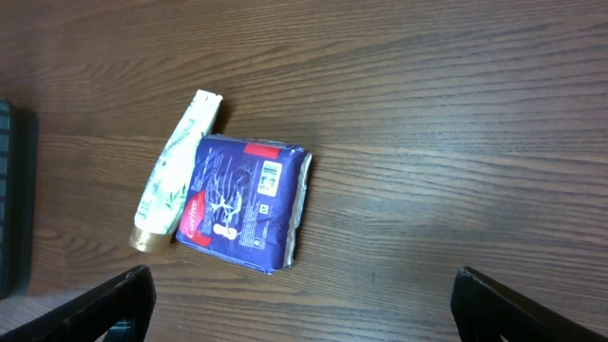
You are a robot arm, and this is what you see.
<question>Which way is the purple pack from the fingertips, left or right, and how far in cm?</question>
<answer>left 6.2</answer>
